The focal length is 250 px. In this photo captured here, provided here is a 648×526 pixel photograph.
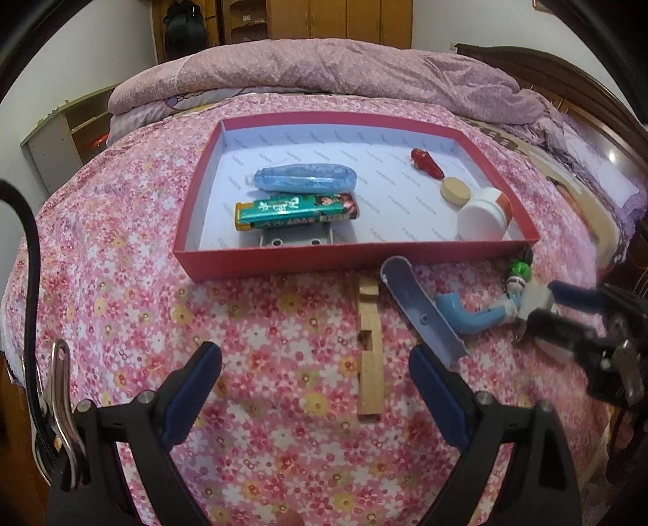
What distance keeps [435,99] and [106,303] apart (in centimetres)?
83.8

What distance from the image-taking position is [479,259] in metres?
0.166

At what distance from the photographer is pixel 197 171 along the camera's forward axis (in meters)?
0.161

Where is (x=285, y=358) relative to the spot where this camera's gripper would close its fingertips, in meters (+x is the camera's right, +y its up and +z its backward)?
(-0.015, -0.009, 0.002)

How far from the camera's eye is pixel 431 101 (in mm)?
531

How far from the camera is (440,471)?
90 millimetres

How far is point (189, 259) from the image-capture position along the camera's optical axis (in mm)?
126

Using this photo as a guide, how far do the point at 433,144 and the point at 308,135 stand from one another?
15.3 cm

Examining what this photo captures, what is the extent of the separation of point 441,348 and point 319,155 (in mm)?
195

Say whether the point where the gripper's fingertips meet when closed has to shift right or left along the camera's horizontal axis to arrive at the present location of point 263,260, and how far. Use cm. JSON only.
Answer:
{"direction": "left", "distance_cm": 2.7}

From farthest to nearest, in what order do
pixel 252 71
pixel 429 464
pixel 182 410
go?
pixel 252 71, pixel 429 464, pixel 182 410

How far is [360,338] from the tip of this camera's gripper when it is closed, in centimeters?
2.6

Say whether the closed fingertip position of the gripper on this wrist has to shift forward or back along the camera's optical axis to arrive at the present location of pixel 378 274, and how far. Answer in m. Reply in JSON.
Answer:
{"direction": "forward", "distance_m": 0.024}

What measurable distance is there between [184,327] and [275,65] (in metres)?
0.743

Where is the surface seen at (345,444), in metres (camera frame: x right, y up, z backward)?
(0.016, -0.085, -0.104)

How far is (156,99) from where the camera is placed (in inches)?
19.85

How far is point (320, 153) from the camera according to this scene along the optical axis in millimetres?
221

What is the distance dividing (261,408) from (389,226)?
14.9 centimetres

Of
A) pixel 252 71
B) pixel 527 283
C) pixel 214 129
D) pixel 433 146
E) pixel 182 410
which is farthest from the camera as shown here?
pixel 252 71

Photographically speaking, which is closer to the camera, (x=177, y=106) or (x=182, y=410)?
(x=182, y=410)

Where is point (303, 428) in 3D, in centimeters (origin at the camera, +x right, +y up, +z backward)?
(-0.5, -7.7, -10.9)

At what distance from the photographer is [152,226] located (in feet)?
0.567

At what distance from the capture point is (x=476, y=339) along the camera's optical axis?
5.35 inches

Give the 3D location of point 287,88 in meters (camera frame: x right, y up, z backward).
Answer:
(-0.077, 0.553, -0.574)

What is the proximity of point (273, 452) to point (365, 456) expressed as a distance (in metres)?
0.047

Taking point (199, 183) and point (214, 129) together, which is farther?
point (214, 129)

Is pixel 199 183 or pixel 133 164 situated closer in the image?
pixel 199 183
